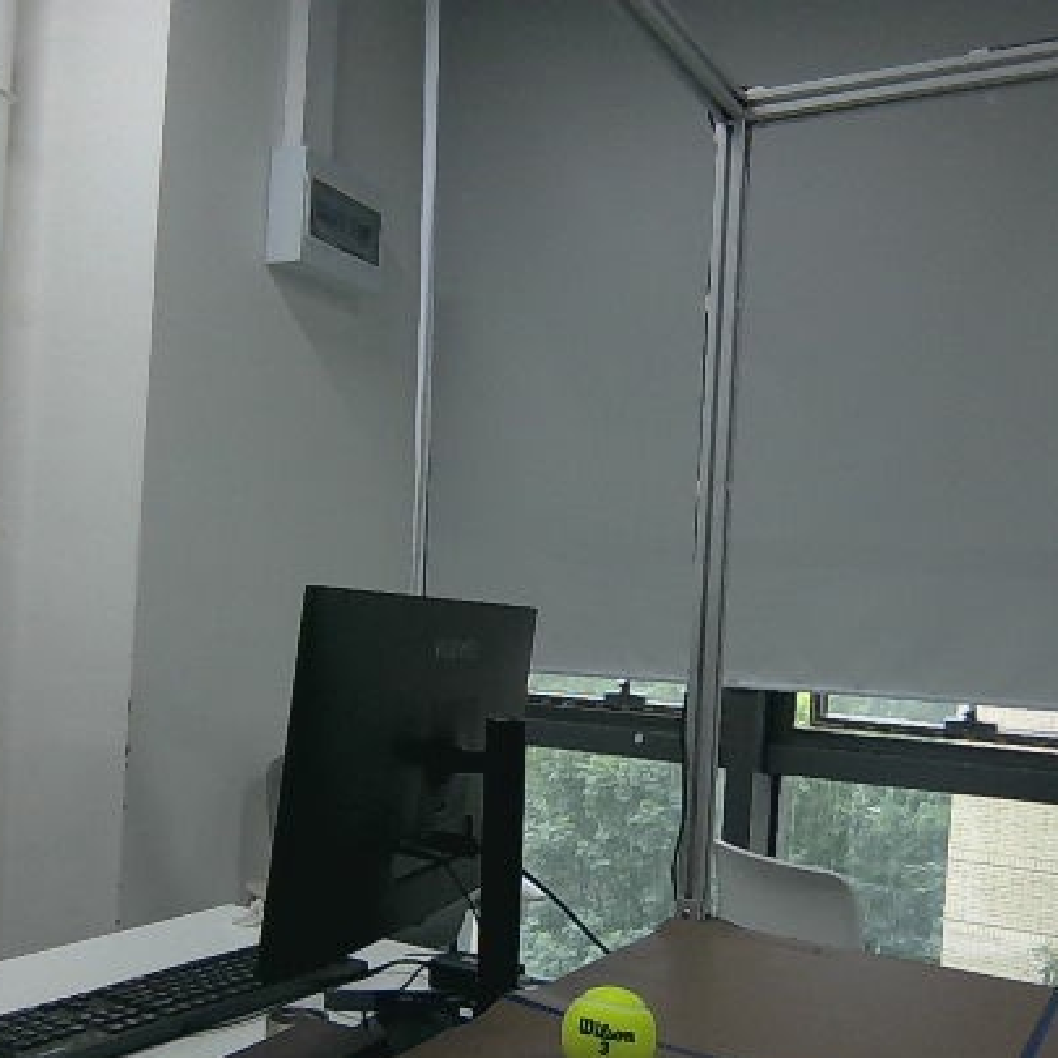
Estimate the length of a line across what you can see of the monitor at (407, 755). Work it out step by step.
Physical size ~ 31.5 cm
Endpoints: (390, 935), (423, 597)
Apparent size = sqrt((423 - 390)**2 + (935 - 597)**2) = 340 px
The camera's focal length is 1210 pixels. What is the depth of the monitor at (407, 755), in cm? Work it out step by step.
Distance = focal length * physical size / apparent size = 1210 * 31.5 / 340 = 112.1 cm
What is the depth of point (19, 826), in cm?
236.8
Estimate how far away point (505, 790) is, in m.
1.157
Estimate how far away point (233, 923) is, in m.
1.604
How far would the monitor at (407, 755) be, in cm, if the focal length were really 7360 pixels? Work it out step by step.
Distance = focal length * physical size / apparent size = 7360 * 31.5 / 340 = 681.9 cm
